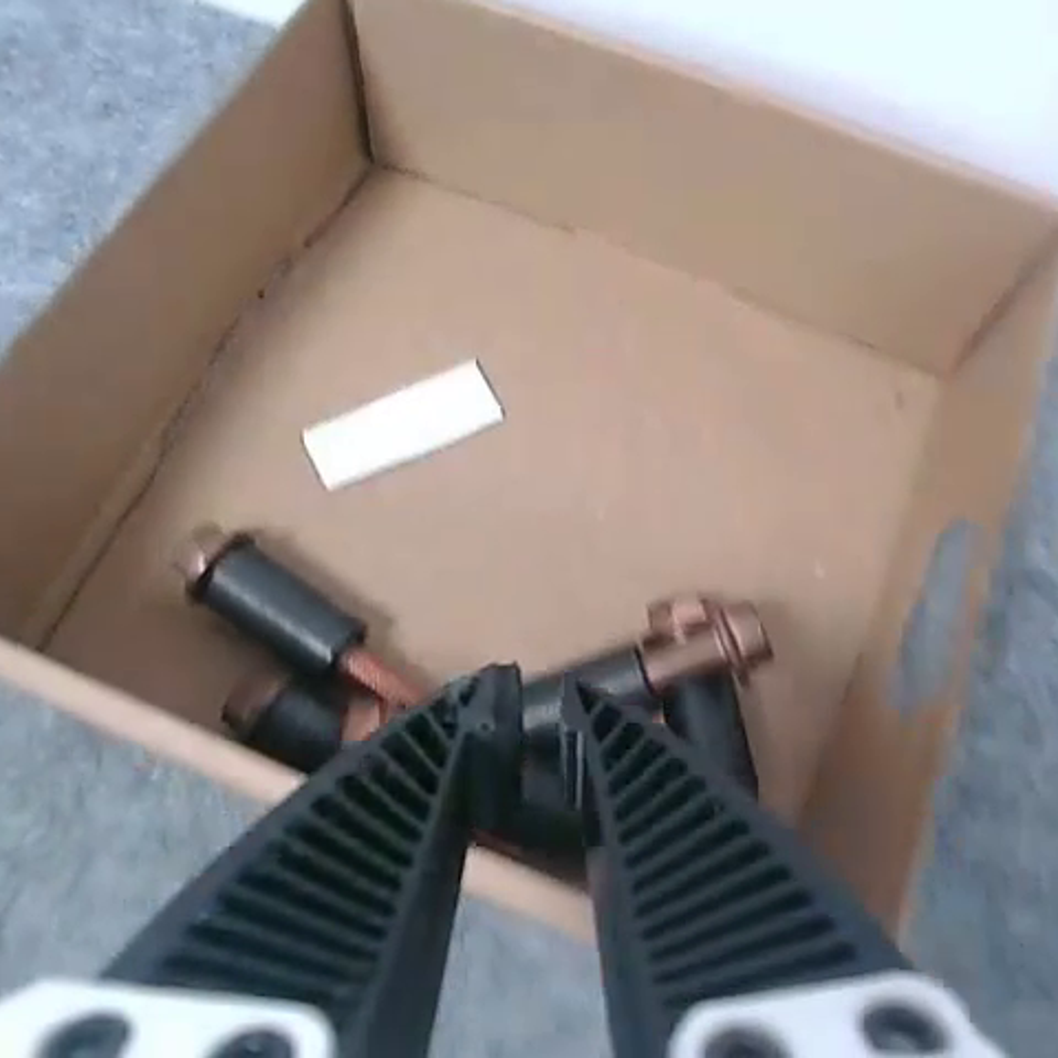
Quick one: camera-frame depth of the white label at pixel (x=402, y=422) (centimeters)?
26.8 centimeters.
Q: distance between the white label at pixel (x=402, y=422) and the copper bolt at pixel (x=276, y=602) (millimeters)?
64 millimeters.
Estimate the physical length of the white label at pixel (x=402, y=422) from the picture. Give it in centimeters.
5.2 centimeters.
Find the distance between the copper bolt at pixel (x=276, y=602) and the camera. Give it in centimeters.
22.7 centimeters.
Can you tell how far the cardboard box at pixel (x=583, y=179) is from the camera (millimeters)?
283 millimeters.
